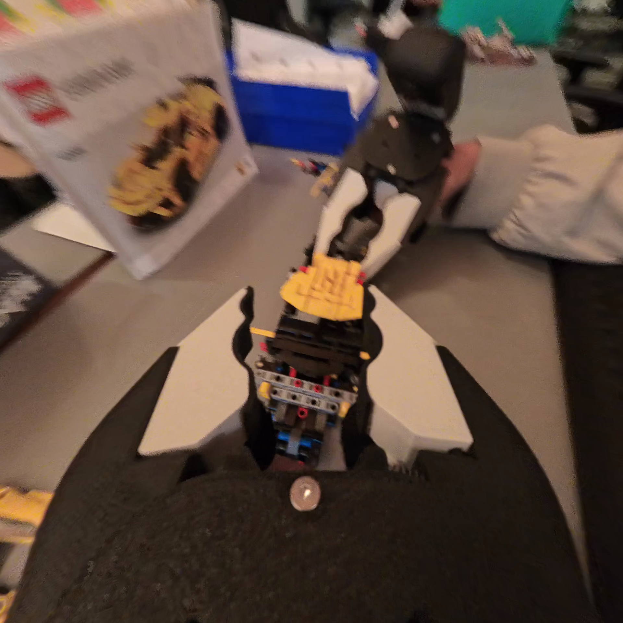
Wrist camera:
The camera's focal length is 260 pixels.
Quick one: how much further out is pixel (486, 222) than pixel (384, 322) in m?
0.209 meters
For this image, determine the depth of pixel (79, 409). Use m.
0.224 meters
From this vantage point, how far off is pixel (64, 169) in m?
0.212 meters
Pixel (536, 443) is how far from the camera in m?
0.206 meters
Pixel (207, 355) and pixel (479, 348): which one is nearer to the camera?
pixel (207, 355)
